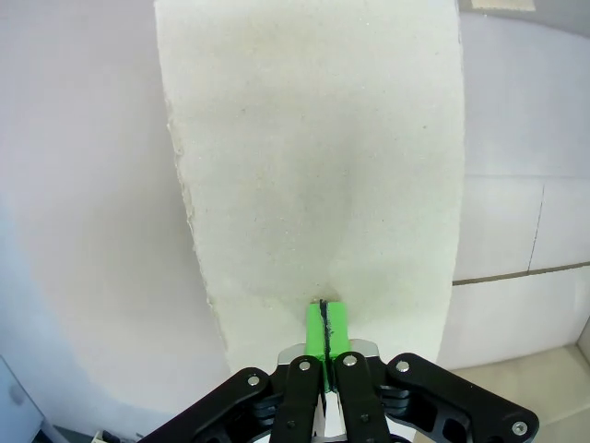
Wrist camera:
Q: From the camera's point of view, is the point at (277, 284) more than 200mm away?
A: no
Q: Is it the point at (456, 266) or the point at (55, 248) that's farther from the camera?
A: the point at (55, 248)
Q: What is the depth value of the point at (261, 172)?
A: 131mm
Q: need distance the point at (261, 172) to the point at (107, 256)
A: 261mm
